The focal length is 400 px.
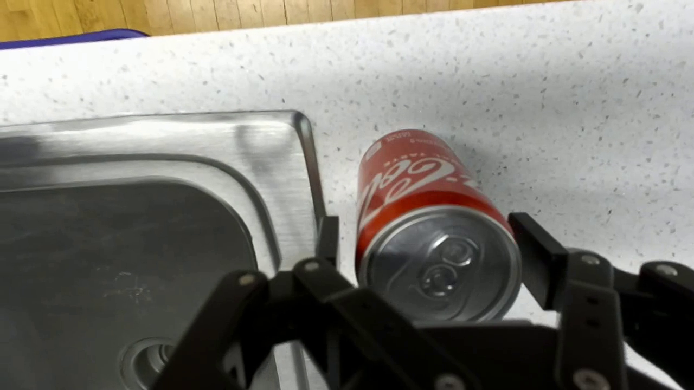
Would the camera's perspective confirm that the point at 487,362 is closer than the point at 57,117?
Yes

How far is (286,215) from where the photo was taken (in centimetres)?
23.7

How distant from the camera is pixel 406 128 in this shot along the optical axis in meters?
0.218

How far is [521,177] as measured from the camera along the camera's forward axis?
22.7 cm

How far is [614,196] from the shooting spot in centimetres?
23.0

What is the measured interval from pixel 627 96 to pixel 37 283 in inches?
21.46

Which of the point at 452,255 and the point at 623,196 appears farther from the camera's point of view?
the point at 623,196

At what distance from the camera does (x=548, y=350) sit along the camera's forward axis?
85 millimetres

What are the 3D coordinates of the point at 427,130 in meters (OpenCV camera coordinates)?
(0.042, -0.033, 0.218)

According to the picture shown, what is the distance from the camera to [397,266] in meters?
0.137

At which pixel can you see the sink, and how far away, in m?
(271, 146), 0.220 m

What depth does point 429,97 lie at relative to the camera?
212mm

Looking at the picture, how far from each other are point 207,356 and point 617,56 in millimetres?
228

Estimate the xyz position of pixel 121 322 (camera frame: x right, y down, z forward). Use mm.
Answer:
(-256, 147, 441)

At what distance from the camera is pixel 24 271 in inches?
16.35

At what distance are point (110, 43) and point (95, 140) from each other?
0.179 ft

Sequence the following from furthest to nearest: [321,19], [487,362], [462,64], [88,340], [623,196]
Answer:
[321,19] > [88,340] > [623,196] > [462,64] > [487,362]

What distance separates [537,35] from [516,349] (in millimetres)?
169
